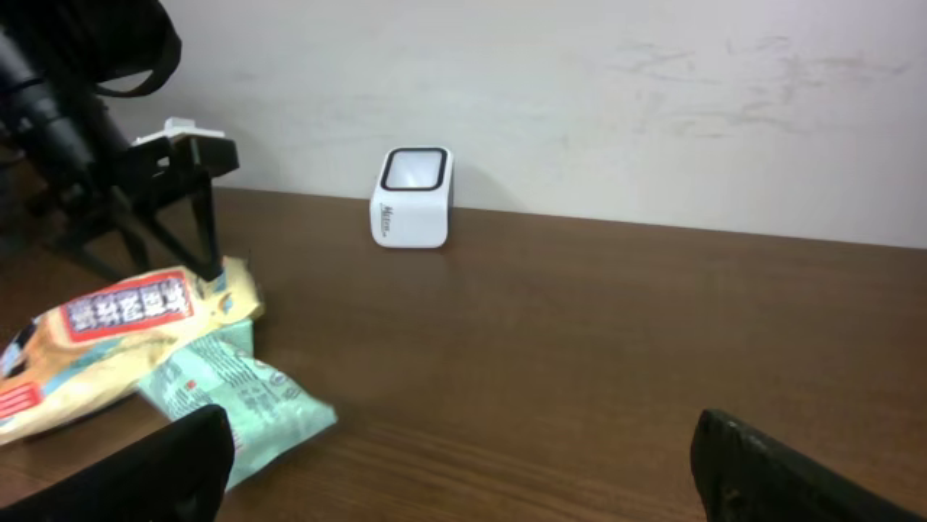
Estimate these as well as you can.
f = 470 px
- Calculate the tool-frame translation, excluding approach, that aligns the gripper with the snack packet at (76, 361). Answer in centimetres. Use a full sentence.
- Aligning the claw with the snack packet at (76, 361) in the tool frame takes 27.3 cm left and 13.2 cm down.
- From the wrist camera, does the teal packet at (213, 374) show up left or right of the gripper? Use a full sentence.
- With the gripper as reference, the teal packet at (213, 374) sits to the left.
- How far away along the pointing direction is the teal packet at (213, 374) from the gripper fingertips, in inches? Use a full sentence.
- Depth-wise, along the approach, the teal packet at (213, 374) lies in front of the fingers by 6.8 in.
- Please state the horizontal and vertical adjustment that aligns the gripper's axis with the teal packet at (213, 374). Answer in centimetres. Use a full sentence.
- The sideways and vertical offset from the gripper's axis to the teal packet at (213, 374) is 16.1 cm left and 12.4 cm down.
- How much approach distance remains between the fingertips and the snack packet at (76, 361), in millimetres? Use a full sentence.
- Counting only the direction the gripper points, the snack packet at (76, 361) is ahead of the jaw tips by 196 mm.
